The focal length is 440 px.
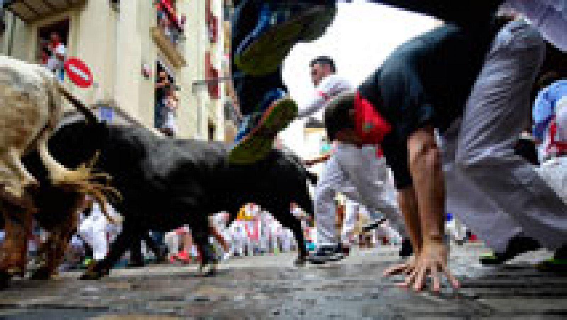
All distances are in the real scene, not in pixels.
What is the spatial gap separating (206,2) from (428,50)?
2148 centimetres

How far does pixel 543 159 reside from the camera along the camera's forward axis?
292cm

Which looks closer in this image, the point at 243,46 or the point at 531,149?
the point at 243,46

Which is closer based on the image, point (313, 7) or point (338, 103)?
point (313, 7)

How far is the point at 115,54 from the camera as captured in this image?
1254 cm

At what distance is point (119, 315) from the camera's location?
5.14 ft

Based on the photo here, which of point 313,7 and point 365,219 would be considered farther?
point 365,219

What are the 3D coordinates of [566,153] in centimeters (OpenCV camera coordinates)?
(174, -4, 272)

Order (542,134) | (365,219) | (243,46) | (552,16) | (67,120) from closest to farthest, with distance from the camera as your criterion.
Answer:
(552,16)
(243,46)
(542,134)
(67,120)
(365,219)

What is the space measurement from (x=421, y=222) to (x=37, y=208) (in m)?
3.63

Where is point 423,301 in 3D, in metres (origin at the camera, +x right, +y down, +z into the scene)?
(0.48, 0.49, 1.52)

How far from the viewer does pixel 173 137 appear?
15.1 ft

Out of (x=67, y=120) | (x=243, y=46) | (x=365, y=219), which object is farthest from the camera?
(x=365, y=219)

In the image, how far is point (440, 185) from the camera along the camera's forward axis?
2.09 metres

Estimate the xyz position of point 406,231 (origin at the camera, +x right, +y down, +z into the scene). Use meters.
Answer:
(1.11, 0.65, 4.00)

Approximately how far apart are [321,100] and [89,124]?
216 cm

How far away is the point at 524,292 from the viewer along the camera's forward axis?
5.14 feet

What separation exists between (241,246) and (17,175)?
1033 centimetres

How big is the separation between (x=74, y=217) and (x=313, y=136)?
39413mm

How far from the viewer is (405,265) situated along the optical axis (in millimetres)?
2383

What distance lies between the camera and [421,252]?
2098 mm

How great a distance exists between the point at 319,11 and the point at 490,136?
3.55 feet

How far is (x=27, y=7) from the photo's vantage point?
12594 millimetres
